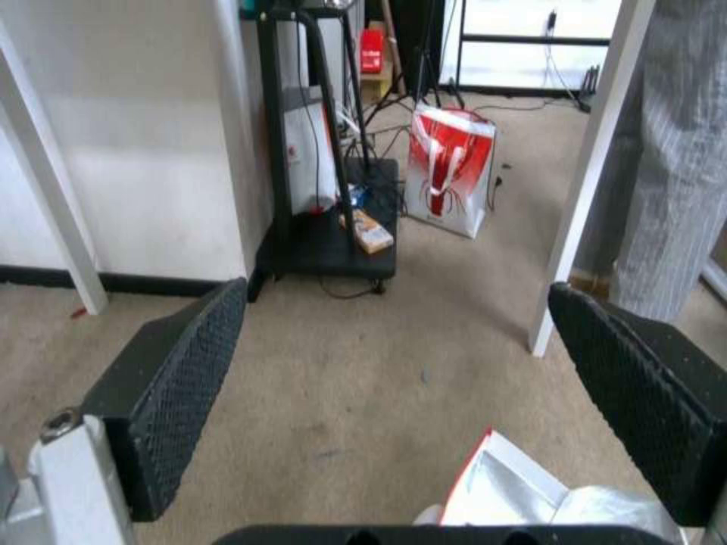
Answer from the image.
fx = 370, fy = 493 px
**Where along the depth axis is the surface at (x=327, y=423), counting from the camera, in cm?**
Around 79.8 cm.

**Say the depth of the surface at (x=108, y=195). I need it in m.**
Somewhere near 0.956 m.

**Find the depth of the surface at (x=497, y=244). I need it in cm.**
Roughly 131.8 cm.

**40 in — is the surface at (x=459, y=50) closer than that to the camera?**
No

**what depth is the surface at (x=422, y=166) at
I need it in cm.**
Estimated at 131.2 cm.

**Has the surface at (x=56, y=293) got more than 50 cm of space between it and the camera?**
Yes

